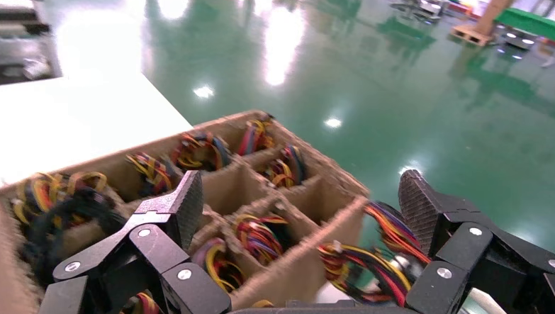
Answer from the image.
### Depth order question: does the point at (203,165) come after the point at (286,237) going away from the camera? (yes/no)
Yes

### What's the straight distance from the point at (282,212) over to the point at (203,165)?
The straight-line distance between the point at (282,212) and the point at (203,165) is 15.3 cm.

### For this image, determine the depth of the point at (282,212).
From the viewpoint of this photo, the point at (282,212) is 42.3 cm away.

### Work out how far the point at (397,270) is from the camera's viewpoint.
The point at (397,270) appears at a camera distance of 31.8 cm.

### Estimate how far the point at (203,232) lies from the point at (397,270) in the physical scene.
The distance from the point at (397,270) to the point at (203,232) is 22.1 cm.

